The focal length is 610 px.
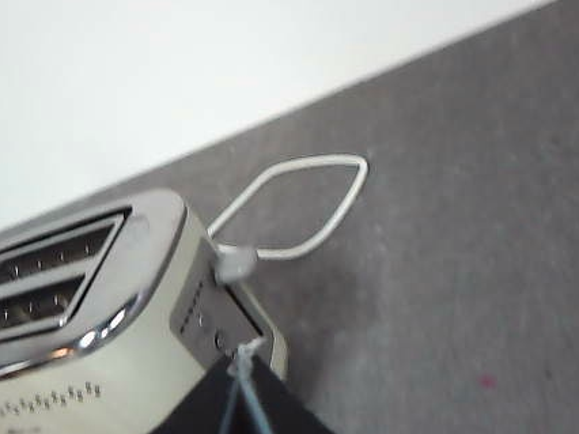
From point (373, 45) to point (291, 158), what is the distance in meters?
0.183

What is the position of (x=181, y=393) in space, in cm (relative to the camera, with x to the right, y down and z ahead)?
(-6.5, 10.6, 36.0)

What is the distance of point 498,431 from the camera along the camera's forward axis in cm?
37.9

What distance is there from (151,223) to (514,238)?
28.3 centimetres

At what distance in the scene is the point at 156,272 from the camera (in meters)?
0.356

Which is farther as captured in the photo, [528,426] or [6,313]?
[6,313]

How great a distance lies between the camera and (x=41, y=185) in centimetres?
97.8

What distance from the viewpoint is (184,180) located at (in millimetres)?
857

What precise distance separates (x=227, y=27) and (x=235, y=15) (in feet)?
0.065

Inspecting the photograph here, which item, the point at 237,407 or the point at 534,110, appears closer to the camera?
the point at 237,407

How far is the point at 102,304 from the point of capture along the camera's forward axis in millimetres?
345

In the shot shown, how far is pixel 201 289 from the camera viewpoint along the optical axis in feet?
1.279

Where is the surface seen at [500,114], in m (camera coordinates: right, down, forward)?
(0.206, -0.099, 0.623)

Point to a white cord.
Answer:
(344, 207)

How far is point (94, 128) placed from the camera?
0.905 meters

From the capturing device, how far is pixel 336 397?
451 mm

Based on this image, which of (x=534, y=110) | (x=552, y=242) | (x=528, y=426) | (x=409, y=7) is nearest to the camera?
(x=528, y=426)

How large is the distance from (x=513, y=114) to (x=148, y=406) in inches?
17.62
